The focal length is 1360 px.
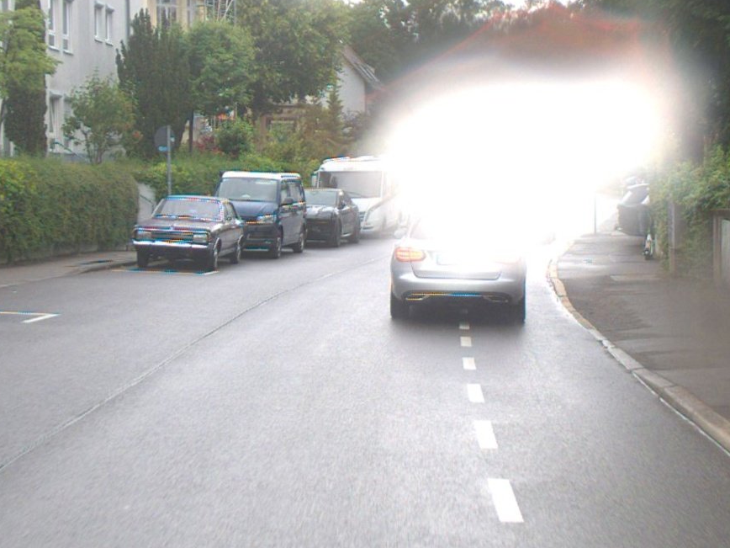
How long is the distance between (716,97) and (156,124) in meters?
29.6

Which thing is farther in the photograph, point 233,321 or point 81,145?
point 81,145

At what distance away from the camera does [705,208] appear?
2218 cm

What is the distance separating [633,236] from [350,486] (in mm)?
34328

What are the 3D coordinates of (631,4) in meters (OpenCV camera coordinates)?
(2.25, -2.16, 11.36)

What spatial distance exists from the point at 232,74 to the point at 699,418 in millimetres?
33582

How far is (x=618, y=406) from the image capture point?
10866 millimetres

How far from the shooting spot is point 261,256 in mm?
34943

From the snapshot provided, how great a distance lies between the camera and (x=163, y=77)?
39.8 meters

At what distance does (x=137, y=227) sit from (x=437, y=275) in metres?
18.6

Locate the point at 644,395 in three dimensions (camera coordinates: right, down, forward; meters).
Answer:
(2.34, 0.96, 11.42)

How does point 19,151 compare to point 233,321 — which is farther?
point 19,151

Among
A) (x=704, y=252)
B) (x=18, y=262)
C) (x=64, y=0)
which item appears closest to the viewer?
(x=704, y=252)

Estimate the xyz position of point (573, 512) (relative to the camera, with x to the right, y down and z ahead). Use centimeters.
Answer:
(106, 115, 697)

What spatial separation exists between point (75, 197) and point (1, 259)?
358 cm

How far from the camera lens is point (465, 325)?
16.7m

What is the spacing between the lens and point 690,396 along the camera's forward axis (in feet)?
34.9

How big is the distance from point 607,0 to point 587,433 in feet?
15.6

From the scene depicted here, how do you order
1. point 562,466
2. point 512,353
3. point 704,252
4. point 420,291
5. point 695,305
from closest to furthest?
1. point 562,466
2. point 512,353
3. point 420,291
4. point 695,305
5. point 704,252

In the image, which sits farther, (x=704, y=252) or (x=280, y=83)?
(x=280, y=83)

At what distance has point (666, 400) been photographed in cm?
1108

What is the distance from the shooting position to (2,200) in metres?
25.4

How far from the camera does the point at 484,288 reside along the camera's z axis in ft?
54.1
